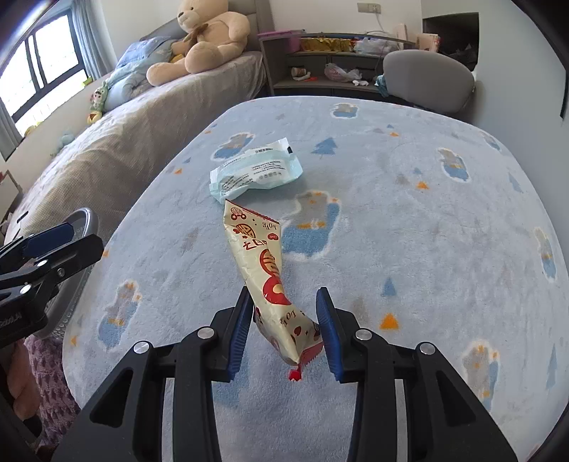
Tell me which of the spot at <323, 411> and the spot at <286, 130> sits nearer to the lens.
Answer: spot at <323, 411>
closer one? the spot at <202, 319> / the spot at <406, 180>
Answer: spot at <202, 319>
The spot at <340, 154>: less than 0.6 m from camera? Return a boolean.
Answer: True
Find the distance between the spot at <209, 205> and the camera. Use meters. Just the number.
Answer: 0.246
